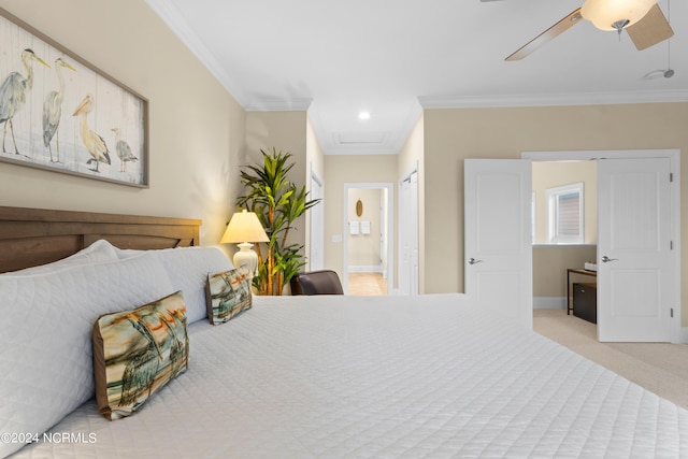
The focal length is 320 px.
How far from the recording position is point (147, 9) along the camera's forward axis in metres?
1.97

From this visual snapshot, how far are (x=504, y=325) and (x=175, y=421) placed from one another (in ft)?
4.68

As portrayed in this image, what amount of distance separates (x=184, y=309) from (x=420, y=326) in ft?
3.42

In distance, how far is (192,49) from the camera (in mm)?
2521

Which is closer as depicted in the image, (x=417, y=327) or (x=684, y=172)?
(x=417, y=327)

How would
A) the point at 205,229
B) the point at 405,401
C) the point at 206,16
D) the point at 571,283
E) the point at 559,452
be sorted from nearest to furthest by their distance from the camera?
1. the point at 559,452
2. the point at 405,401
3. the point at 206,16
4. the point at 205,229
5. the point at 571,283

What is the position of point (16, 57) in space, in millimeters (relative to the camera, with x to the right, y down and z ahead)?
(-1187, -624, 1177)

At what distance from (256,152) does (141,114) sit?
189 centimetres

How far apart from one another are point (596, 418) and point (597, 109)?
13.0 ft

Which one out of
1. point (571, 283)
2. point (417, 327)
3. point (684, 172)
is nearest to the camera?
point (417, 327)

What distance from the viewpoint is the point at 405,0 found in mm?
2092

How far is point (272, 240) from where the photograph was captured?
130 inches

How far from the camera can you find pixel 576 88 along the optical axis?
134 inches

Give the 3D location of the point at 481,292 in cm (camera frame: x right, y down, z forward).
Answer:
(150, 70, 356)

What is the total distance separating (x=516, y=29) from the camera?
241cm

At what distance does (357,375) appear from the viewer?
1029mm

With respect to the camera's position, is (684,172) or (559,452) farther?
(684,172)

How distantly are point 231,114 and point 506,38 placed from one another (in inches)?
101

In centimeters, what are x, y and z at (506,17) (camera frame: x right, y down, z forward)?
(114, -148, 227)

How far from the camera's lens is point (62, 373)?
75cm

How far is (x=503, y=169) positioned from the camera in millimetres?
3559

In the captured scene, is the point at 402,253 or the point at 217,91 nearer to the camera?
the point at 217,91

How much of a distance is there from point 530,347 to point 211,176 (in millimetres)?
2656
